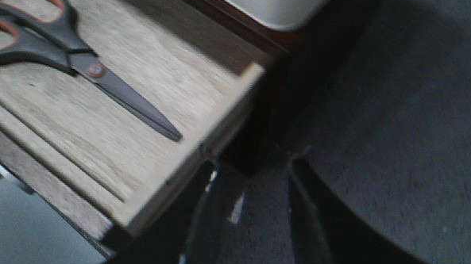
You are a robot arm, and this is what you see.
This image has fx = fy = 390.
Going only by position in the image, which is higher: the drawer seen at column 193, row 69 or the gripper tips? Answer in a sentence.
The drawer seen at column 193, row 69 is higher in the image.
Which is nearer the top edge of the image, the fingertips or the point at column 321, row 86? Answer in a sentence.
The point at column 321, row 86 is nearer the top of the image than the fingertips.
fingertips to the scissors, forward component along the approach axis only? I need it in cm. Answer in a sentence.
It's 17.8 centimeters.
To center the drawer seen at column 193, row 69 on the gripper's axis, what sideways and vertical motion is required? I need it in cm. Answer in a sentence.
It's 4.6 centimeters to the left and 2.2 centimeters down in the gripper's frame.
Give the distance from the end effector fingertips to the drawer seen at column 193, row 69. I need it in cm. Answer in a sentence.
Distance is 18.3 centimeters.
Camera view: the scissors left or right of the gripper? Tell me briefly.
Left, as far as I can tell.
